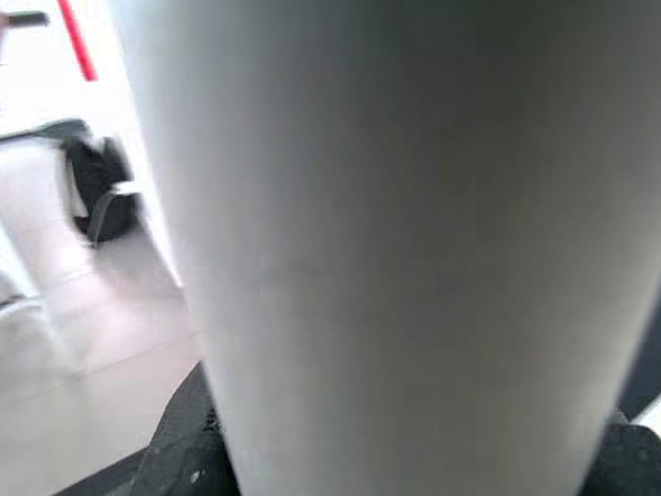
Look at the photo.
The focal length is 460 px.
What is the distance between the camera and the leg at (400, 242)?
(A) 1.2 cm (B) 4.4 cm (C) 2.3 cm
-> B
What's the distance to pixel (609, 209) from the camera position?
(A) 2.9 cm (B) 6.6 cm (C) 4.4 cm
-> C
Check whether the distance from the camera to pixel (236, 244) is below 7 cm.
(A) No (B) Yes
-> B
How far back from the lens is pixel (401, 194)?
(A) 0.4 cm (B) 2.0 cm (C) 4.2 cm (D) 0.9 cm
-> C
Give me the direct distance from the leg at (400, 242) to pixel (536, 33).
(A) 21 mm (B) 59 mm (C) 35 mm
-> A
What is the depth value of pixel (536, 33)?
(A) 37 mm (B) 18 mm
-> A
